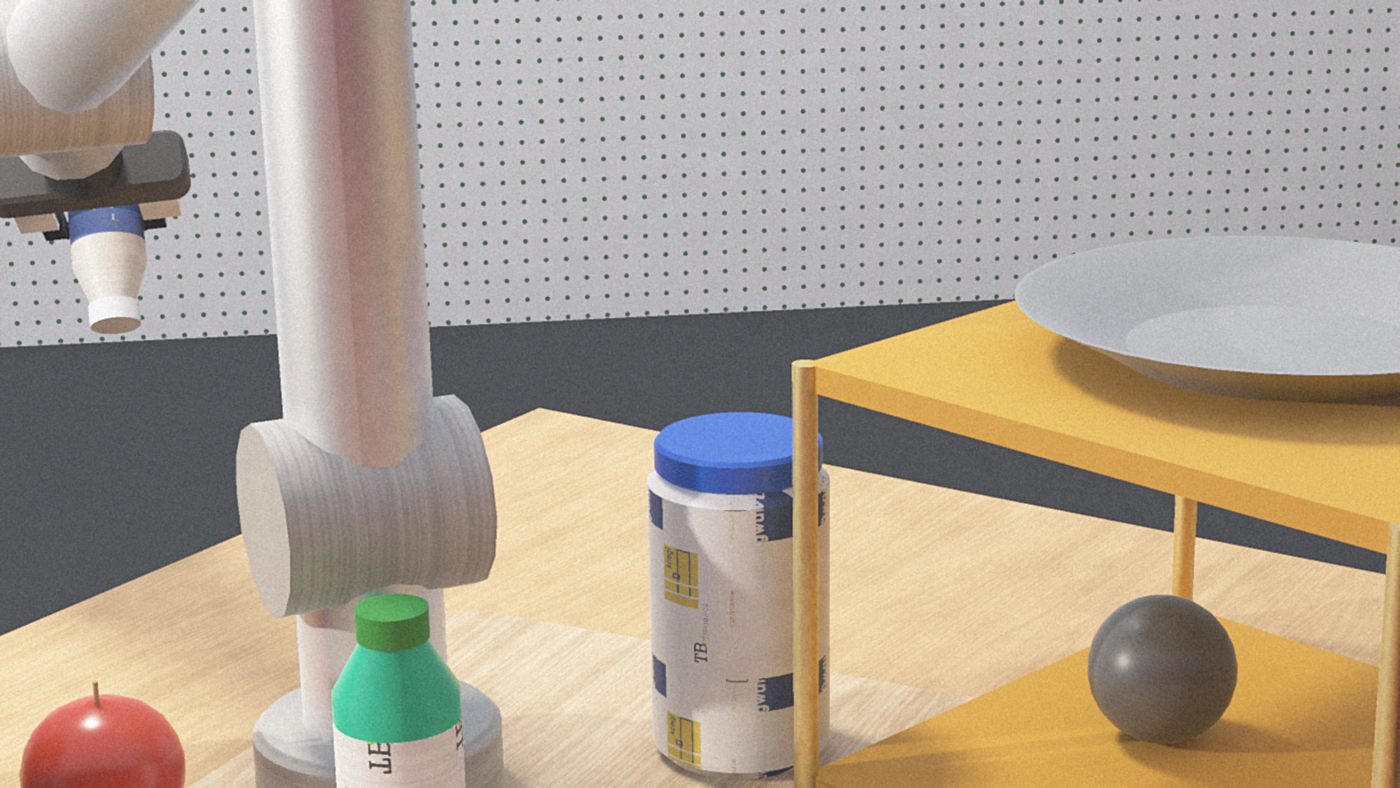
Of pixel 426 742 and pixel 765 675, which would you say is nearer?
pixel 426 742

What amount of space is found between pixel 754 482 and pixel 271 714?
241 millimetres

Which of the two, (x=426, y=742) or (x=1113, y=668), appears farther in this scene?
(x=1113, y=668)

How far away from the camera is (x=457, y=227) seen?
447.7cm

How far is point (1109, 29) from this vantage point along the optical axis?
177.85 inches

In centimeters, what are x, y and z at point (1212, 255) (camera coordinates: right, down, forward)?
(23.2, -6.3, 116.3)

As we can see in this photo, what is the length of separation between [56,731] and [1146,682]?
46.7 cm

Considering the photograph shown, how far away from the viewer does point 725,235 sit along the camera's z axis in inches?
178.77

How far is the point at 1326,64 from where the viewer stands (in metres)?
4.585

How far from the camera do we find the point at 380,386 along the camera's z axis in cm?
106.6

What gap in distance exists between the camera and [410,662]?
1.032 m

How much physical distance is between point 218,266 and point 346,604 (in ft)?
11.277

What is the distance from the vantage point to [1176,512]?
1296mm

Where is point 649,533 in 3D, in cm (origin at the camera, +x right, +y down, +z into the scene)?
(-2.3, 6.2, 114.7)

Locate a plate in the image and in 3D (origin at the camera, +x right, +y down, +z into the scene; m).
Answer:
[1233, 313], at (0.234, -0.035, 1.124)

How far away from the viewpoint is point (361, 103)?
1033 mm

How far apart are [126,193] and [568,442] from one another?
325 millimetres

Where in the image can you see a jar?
(729,594)
